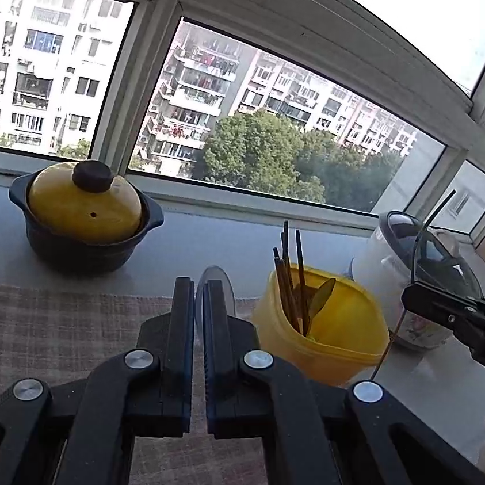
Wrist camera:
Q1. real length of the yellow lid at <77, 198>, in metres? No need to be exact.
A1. 0.14m.

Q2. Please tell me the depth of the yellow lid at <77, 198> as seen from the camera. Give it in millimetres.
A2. 392mm.

